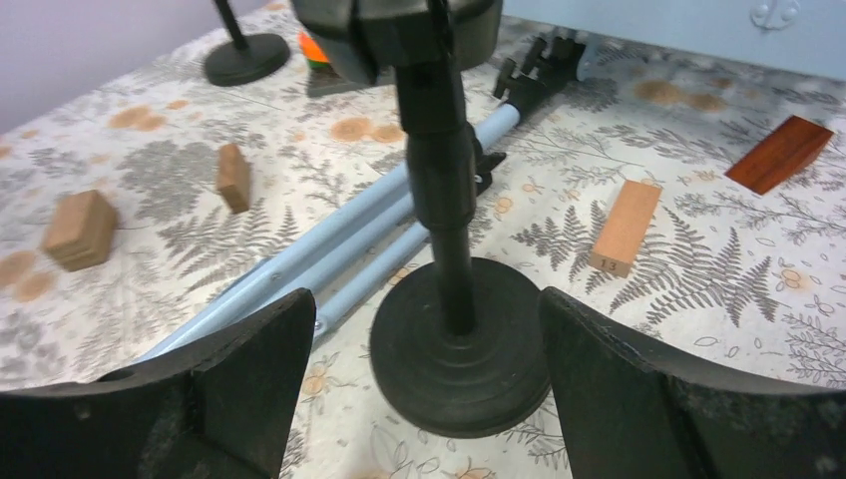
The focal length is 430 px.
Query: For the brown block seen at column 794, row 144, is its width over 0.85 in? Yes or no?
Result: Yes.
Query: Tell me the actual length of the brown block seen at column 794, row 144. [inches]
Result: I make the brown block seen at column 794, row 144 about 2.5 in.
